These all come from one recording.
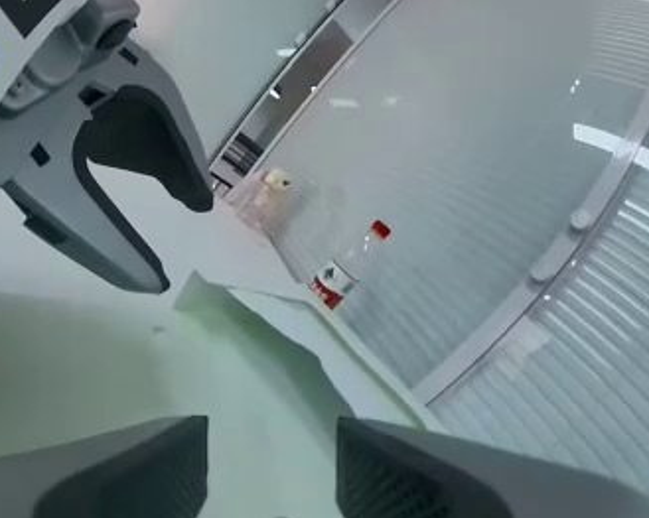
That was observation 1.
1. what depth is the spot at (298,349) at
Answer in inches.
Approx. 15.1 in
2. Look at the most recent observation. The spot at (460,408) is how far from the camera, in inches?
Approx. 15.9 in
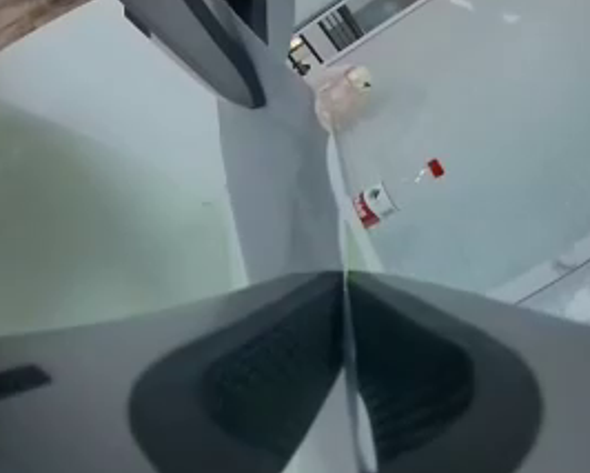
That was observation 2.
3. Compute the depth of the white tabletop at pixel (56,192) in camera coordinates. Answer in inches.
Approx. 8.7 in
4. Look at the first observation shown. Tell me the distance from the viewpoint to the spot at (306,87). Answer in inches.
Approx. 70.8 in
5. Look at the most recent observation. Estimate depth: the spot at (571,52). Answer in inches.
Approx. 20.0 in
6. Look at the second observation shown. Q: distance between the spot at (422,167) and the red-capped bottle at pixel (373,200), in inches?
Approx. 4.0 in
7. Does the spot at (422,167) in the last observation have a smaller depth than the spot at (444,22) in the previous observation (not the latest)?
Yep
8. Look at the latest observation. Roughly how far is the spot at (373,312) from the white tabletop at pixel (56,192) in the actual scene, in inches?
Approx. 9.0 in
